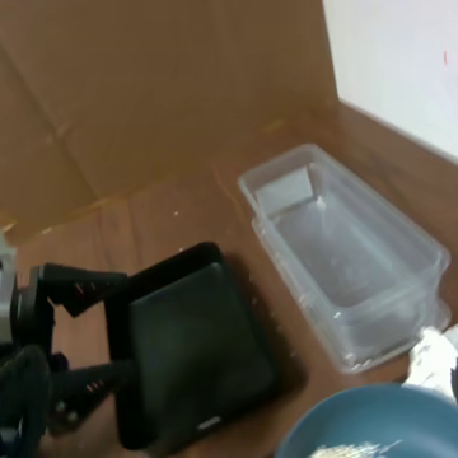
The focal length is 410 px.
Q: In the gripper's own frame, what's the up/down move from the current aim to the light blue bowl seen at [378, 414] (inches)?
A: 9.7 down
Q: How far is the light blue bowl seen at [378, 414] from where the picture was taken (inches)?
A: 15.1
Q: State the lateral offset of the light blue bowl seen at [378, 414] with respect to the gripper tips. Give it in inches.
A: 4.8 to the right
